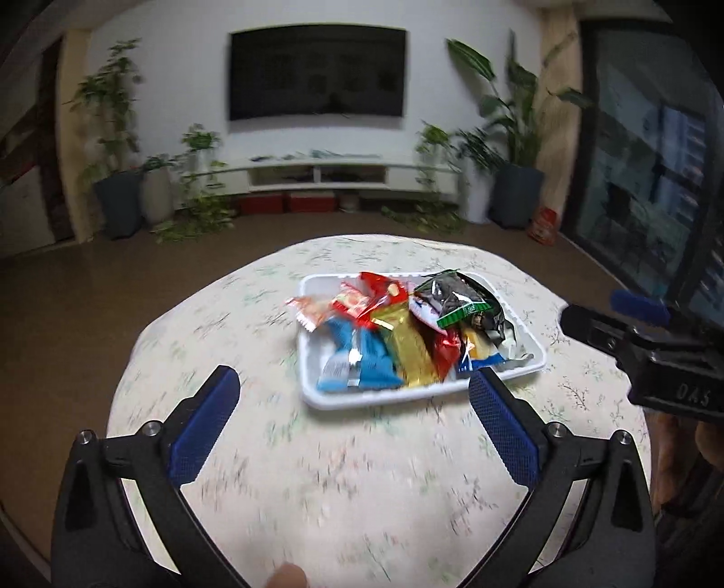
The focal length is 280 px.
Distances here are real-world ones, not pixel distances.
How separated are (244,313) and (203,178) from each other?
1711 mm

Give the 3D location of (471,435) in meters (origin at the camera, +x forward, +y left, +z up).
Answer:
(0.209, -0.106, -0.130)

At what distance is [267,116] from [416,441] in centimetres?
215.6

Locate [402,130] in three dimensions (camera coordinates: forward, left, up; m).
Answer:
(1.886, -0.384, 1.238)

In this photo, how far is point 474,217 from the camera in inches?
79.50

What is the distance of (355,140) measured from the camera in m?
1.915

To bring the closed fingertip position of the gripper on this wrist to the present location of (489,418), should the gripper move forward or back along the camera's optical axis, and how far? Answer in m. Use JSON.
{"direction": "back", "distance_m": 0.044}

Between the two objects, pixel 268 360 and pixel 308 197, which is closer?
pixel 268 360

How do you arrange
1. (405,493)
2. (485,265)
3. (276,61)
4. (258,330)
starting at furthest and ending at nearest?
(276,61) → (485,265) → (258,330) → (405,493)

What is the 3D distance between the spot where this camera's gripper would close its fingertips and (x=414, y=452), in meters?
0.131

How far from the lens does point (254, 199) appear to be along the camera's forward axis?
6.156 ft

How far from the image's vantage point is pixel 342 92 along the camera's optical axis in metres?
1.670

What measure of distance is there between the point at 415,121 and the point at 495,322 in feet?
6.918

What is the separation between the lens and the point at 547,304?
0.380m

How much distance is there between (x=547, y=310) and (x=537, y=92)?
2343 mm

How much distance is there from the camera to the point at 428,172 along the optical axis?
178.9 centimetres

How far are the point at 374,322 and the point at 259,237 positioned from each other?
1563 mm

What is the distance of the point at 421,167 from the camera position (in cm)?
176.9

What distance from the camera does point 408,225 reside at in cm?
189.2

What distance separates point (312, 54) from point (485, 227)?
1890 mm

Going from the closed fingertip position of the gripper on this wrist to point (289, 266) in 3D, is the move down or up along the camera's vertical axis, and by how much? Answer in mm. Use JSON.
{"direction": "up", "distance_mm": 74}

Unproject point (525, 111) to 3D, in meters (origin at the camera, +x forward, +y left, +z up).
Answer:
(1.532, -1.350, 1.398)

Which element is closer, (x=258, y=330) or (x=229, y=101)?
(x=258, y=330)

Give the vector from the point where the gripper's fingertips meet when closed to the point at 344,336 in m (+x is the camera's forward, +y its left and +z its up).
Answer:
(0.117, 0.007, -0.006)

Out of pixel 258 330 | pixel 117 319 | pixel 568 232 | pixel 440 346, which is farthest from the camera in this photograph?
pixel 568 232

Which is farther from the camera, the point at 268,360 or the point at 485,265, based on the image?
the point at 485,265

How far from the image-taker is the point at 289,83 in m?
1.576
